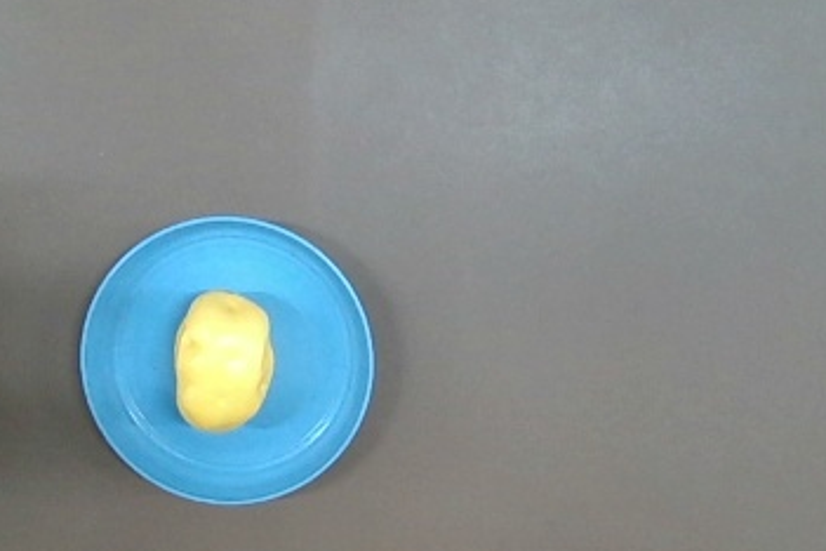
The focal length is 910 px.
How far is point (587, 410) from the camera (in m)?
0.641
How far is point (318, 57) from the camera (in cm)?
61.2
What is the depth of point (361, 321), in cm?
62.0
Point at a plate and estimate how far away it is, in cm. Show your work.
Pixel: (309, 415)
Opposite edges: (81, 361), (372, 361)
Apparent size = 372 − 81 = 291 px
True size ≈ 19.9 cm
Distance = focal length × true size / apparent size = 910 × 19.9 / 291 = 62.2 cm
